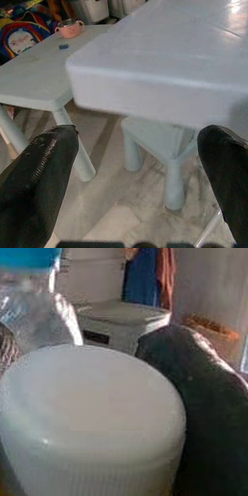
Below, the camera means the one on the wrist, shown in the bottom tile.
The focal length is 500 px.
Pixel (5, 337) has a depth from the camera of 8.8cm.
Pixel (178, 336) appears at a camera distance of 9.0cm.
Pixel (38, 495) lies at roughly 6.5cm from the camera.
The vector from pixel (246, 397) to pixel (178, 336) has a length of 2.0cm.
